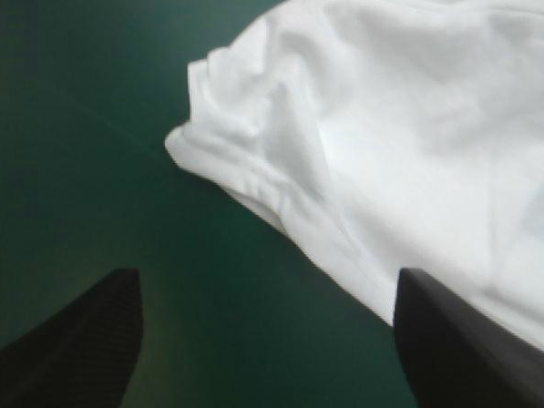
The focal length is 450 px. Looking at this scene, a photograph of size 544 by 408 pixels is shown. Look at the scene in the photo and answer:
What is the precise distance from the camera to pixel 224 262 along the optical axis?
0.218 meters

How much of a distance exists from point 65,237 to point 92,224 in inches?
0.58

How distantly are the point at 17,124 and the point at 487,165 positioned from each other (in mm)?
216

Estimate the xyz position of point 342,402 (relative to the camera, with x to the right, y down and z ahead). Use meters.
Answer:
(0.034, 0.098, 0.229)

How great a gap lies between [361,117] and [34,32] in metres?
0.155

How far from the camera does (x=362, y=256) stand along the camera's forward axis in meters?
0.205

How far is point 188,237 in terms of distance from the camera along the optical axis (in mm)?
216

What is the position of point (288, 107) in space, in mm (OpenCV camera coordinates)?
(7, -44, 200)

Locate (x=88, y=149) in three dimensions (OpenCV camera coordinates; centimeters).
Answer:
(-8.5, -2.5, 21.0)

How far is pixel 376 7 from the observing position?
0.200 meters

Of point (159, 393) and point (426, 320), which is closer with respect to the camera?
point (426, 320)

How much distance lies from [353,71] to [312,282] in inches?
4.02

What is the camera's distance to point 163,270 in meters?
0.219

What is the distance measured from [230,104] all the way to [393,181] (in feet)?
0.270

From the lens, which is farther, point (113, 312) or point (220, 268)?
point (220, 268)

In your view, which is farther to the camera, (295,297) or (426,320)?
(295,297)

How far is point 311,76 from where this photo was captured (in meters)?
0.205

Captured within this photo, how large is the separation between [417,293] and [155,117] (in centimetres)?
14.8

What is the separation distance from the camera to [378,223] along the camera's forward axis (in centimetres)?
20.4

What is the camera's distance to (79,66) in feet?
0.673

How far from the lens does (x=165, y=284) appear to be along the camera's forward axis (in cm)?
22.0
